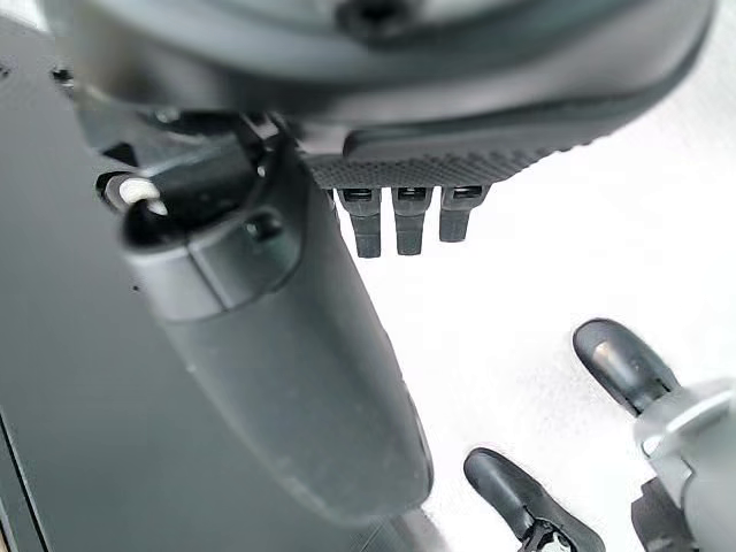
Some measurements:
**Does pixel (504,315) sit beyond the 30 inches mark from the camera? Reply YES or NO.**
NO

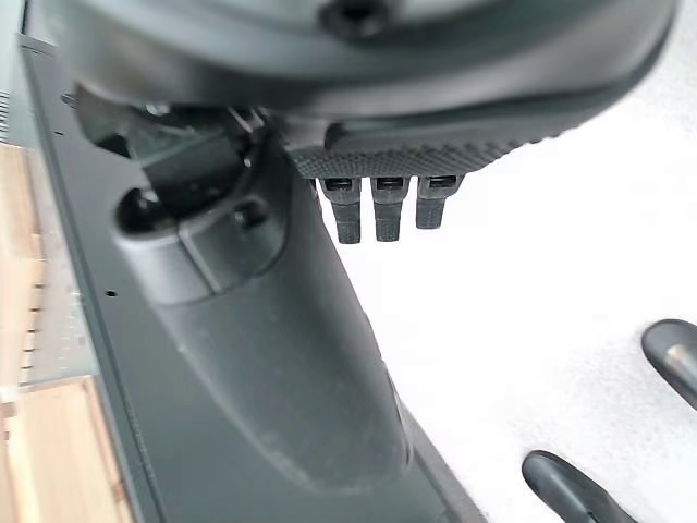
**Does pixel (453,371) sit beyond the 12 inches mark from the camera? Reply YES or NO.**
YES

